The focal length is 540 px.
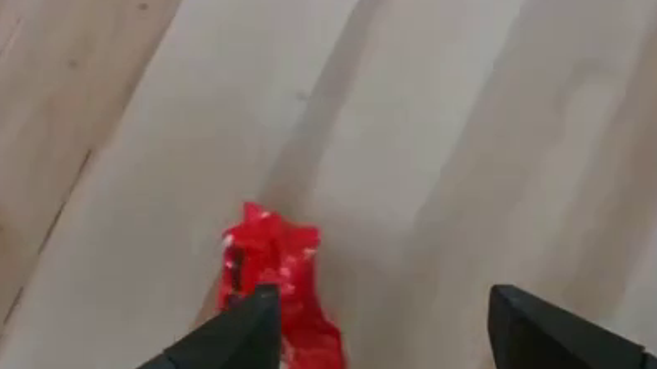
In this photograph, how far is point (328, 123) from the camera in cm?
16.0

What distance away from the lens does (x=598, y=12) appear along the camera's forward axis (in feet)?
0.571

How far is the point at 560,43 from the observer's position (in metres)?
0.172

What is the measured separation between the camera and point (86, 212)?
149 mm

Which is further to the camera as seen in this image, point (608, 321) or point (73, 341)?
point (608, 321)

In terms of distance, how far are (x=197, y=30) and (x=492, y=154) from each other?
96 millimetres

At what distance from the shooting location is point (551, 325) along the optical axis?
83 mm

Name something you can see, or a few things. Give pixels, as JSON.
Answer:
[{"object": "red bar", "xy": [290, 348]}]

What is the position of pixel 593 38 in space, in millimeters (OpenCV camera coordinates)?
(86, -47, 174)

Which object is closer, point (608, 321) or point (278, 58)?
point (278, 58)

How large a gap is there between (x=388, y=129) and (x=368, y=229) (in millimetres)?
31

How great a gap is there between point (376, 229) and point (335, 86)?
45 millimetres

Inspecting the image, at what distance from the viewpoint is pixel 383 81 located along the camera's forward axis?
0.533 feet

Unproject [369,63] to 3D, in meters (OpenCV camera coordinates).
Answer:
(0.012, -0.036, 0.162)

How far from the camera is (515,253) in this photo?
173mm

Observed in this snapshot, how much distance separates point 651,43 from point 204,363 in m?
0.179

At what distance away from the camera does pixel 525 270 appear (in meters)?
0.174
